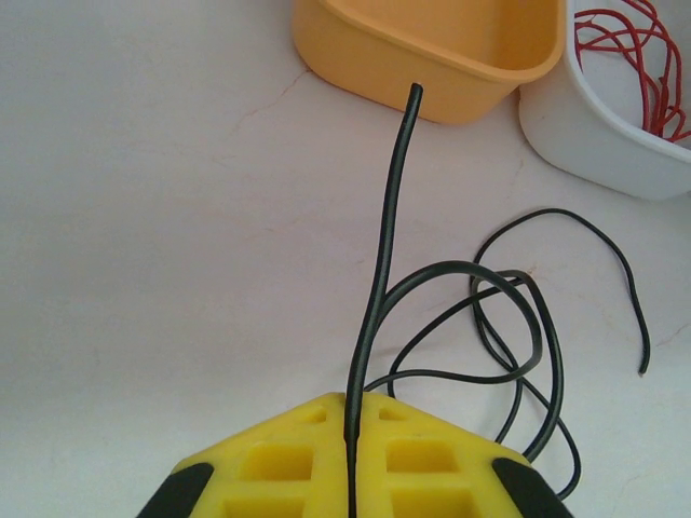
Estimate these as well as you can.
Taking the spot at (258, 416) as the reference, how far behind it is the spot at (636, 260) in depth?
1. 4.4 cm
2. 9.5 cm
Answer:
2
How far does the camera sit from the spot at (218, 278)?
1. 9.1 cm
2. 21.3 cm
3. 32.6 cm
4. 13.9 cm
Answer:
2
what is distance of the spot at (563, 261) to the camera
1. 27.6 cm
2. 16.4 cm
Answer:
1
Need depth of the spot at (154, 447) from the camera.
1. 10.0 cm
2. 33.8 cm
3. 62.0 cm
4. 18.4 cm
Answer:
4
What's the distance to the spot at (435, 379) from the camera position?
1. 22.8 cm
2. 15.8 cm
3. 32.9 cm
4. 47.5 cm
Answer:
1
From the camera's point of view, is the spot at (92, 125) more than 9.4 cm away?
1. No
2. Yes
Answer:
2
Estimate the real-world distance between the spot at (563, 261) and the spot at (218, 278).
1. 42.4 cm
2. 83.6 cm
3. 21.5 cm
Answer:
3
